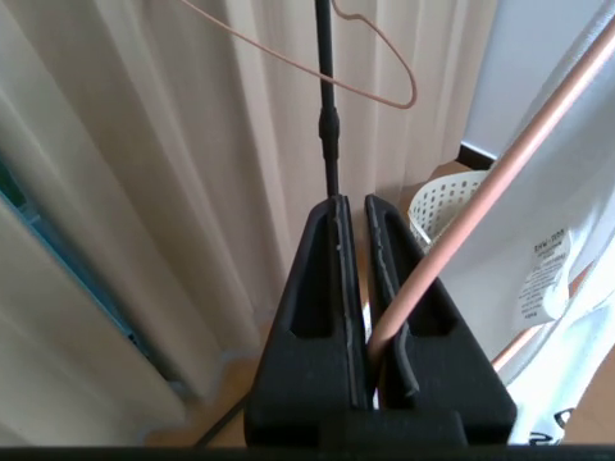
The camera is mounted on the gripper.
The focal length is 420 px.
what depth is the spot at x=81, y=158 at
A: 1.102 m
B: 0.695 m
B
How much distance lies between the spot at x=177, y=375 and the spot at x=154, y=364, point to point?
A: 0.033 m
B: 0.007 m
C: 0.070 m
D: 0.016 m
C
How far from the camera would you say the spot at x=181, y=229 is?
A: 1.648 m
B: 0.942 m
B
